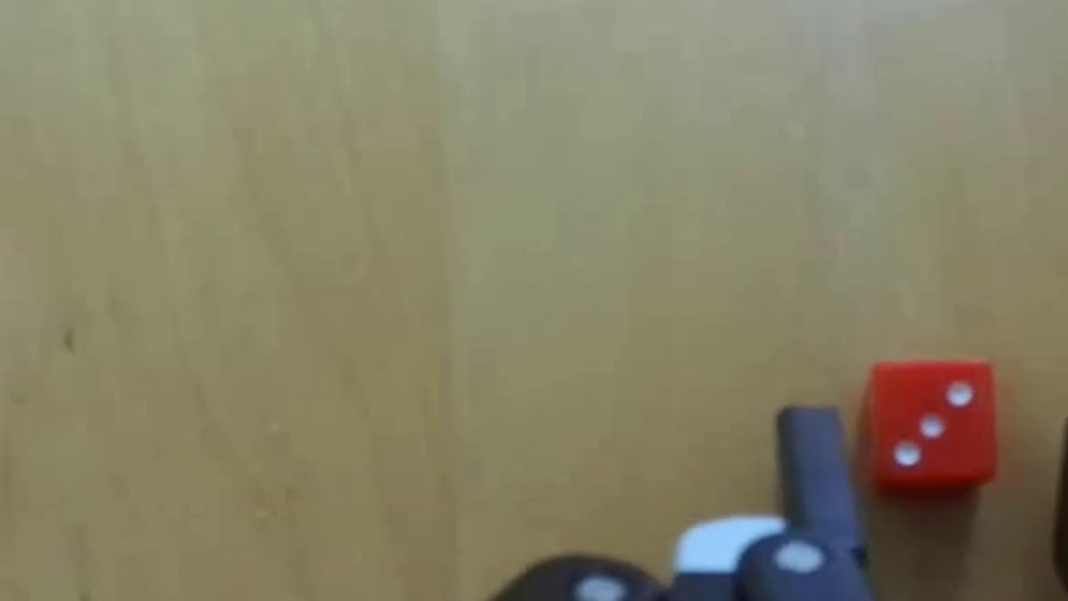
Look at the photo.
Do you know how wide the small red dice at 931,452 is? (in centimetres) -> The true width of the small red dice at 931,452 is 1.7 centimetres.
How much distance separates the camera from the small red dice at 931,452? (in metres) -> From where the picture was taken, the small red dice at 931,452 is about 0.173 metres away.
